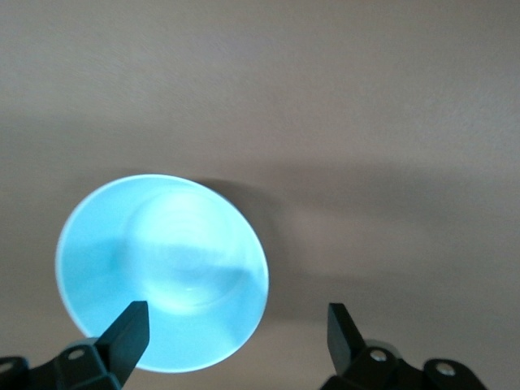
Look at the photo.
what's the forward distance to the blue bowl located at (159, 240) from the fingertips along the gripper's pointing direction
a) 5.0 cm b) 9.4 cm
a)
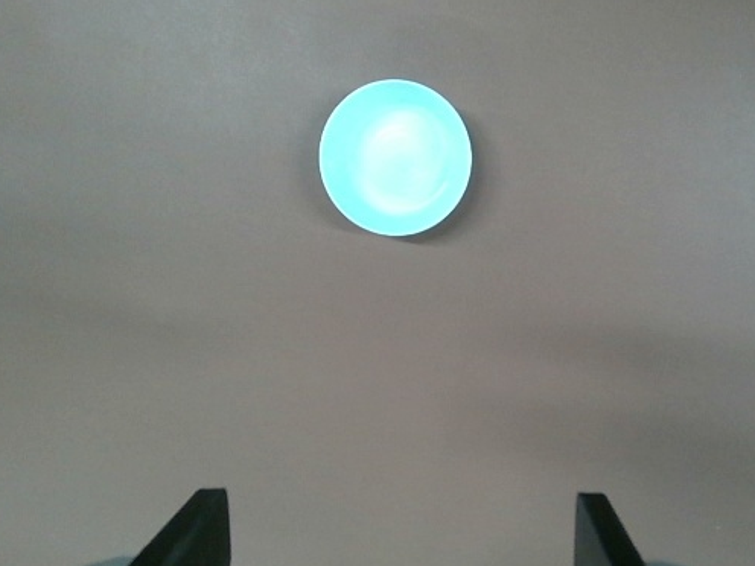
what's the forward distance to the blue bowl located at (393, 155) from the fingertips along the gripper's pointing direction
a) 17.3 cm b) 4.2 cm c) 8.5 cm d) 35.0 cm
d)
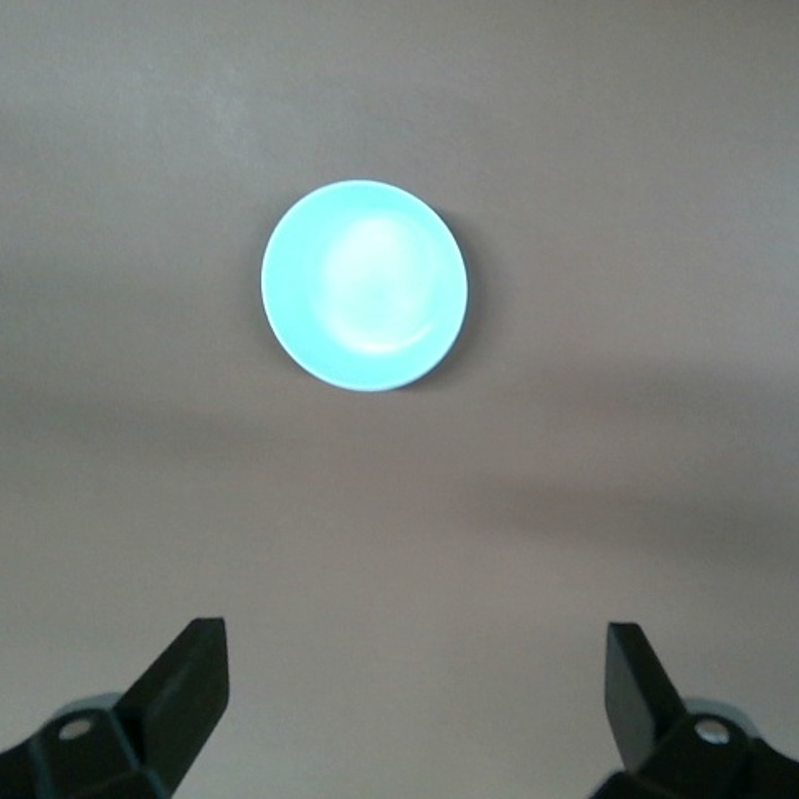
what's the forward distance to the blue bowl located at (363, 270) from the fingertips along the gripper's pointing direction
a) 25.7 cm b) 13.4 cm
a)
